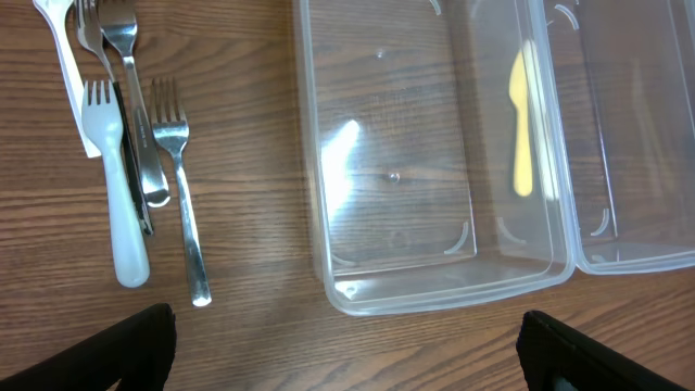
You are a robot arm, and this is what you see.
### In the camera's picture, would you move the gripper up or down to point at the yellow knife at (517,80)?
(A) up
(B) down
A

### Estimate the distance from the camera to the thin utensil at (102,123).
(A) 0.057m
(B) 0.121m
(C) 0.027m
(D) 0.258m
D

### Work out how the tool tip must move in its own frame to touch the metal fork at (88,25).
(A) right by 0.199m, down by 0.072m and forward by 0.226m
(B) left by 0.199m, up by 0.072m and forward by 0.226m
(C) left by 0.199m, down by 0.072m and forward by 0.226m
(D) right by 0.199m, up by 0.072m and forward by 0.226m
B

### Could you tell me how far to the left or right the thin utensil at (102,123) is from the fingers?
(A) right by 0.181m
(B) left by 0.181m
B

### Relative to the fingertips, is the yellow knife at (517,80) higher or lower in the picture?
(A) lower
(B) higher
B

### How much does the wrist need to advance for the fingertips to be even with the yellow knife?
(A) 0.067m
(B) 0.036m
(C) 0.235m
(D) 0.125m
C

